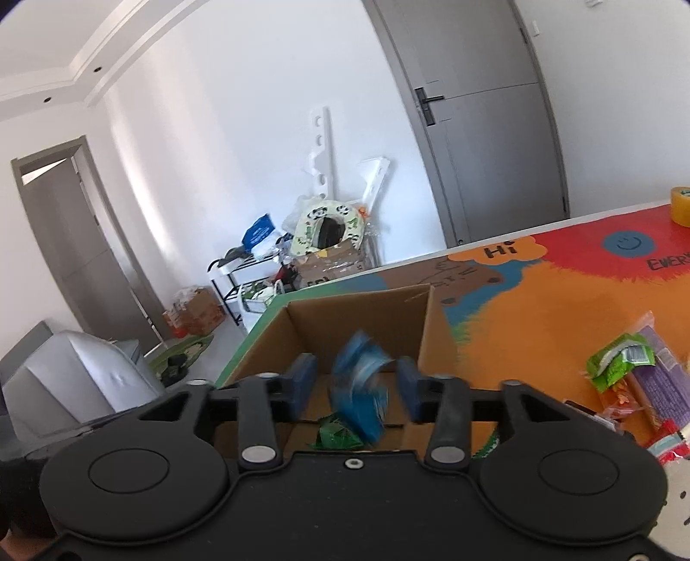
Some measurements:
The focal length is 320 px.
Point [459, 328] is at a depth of 363 millimetres.
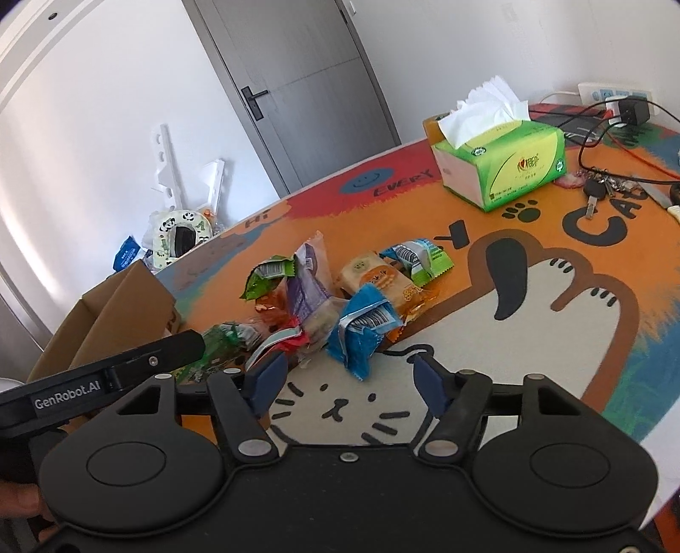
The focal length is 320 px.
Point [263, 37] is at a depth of 1433 millimetres.
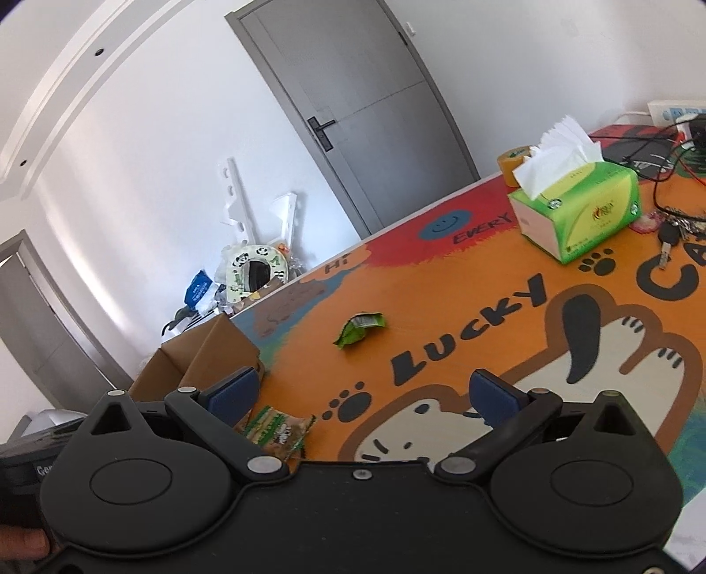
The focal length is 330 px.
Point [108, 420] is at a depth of 65 millimetres.
